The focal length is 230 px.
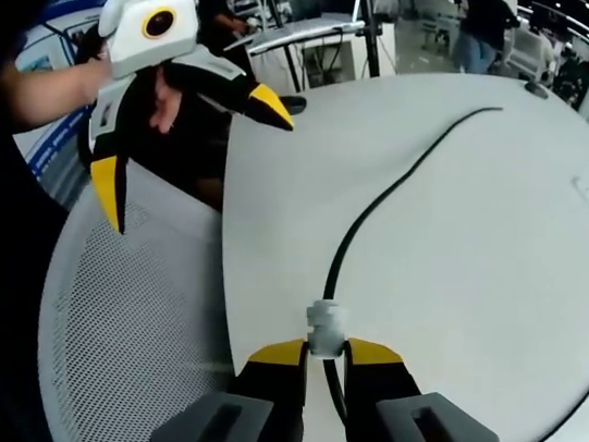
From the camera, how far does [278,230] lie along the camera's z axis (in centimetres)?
26.0

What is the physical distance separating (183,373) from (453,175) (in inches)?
15.44

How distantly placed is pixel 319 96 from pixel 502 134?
383 mm

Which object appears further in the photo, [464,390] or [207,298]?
[207,298]

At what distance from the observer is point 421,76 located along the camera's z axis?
1.446 feet

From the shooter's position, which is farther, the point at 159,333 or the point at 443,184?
the point at 443,184

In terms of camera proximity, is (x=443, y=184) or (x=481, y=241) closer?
(x=481, y=241)

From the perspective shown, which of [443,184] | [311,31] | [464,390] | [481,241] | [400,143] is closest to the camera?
[464,390]

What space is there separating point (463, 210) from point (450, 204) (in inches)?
0.70

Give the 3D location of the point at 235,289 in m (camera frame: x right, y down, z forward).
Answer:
(-0.063, 0.071, 0.230)

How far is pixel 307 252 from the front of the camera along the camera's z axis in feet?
0.77

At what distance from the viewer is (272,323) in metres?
0.20

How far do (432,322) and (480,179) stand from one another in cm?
20.5

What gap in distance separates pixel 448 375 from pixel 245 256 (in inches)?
9.24

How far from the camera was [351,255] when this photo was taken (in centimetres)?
21.9

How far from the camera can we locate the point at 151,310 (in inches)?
7.87

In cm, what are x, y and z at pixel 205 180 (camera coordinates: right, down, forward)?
(-26.5, -12.1, 63.9)

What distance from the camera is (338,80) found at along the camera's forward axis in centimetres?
210.0

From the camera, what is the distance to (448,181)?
0.24 m

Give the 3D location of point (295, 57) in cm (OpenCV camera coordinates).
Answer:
(-2.3, -116.3, 133.8)

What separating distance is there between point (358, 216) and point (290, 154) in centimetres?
15.7

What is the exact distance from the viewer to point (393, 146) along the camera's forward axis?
0.977 ft

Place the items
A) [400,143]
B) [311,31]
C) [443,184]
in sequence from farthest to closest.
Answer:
[311,31] → [400,143] → [443,184]
